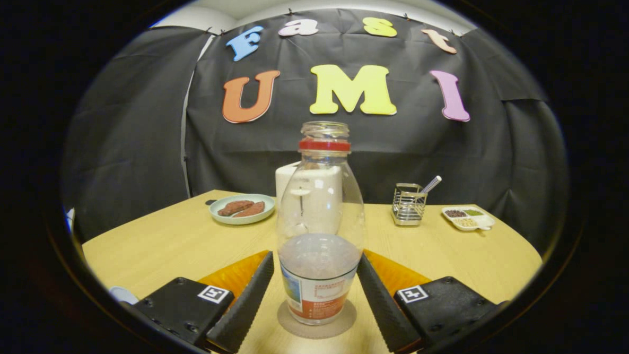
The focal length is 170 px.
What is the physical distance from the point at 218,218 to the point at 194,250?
128mm

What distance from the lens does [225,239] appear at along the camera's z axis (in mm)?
327

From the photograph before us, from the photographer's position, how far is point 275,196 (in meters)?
0.724

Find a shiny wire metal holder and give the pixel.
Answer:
[409, 204]

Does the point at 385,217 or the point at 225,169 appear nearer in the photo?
the point at 385,217

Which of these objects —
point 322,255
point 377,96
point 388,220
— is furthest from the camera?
point 377,96

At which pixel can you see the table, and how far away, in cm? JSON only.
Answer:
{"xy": [182, 242], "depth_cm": 29.4}

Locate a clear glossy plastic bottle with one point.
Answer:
(320,226)

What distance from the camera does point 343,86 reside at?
0.598 metres

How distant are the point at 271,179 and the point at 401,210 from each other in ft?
1.739

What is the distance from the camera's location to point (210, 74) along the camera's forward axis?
2.427 feet

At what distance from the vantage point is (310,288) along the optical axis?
10.0 centimetres

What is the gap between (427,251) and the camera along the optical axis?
0.830ft

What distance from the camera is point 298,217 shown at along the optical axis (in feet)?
0.337

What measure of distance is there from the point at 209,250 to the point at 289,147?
1.692 ft

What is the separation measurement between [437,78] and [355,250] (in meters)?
0.837

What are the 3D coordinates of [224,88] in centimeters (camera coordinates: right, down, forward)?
(-48.3, -55.5, 73.3)

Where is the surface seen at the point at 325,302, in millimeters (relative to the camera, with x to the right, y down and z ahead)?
(9, 114, 104)

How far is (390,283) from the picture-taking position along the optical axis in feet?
0.263

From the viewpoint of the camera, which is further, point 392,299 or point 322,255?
point 322,255

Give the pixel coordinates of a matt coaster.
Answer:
(318, 330)
